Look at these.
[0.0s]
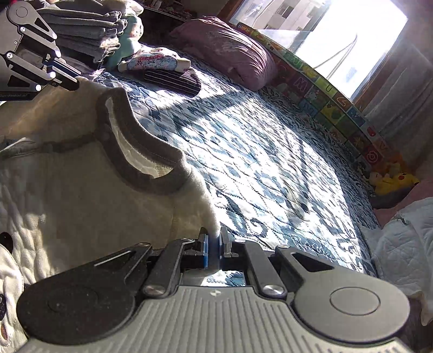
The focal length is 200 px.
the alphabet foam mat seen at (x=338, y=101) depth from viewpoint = 129.4 cm
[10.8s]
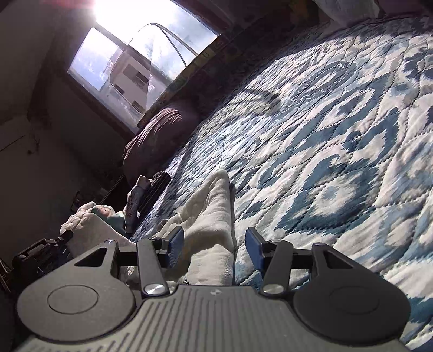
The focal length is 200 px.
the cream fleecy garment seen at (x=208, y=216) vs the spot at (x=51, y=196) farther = the spot at (x=51, y=196)
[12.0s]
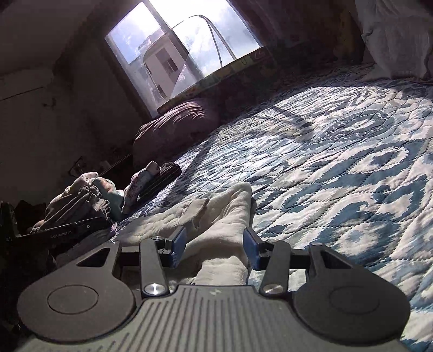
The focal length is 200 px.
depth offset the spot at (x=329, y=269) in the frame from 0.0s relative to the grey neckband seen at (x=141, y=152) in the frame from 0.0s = -8.4 cm
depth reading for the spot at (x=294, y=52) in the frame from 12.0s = 132.8 cm
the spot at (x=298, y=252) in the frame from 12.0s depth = 8.4 cm
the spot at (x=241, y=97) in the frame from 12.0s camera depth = 167.3 cm
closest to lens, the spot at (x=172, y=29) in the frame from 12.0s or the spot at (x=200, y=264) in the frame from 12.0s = the spot at (x=200, y=264) in the frame from 12.0s
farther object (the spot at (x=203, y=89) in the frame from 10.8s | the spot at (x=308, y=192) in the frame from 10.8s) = the spot at (x=203, y=89) in the frame from 10.8s
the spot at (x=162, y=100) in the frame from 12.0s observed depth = 187.7 cm
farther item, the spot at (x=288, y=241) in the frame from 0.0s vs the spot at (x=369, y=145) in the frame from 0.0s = the spot at (x=369, y=145) in the frame from 0.0s
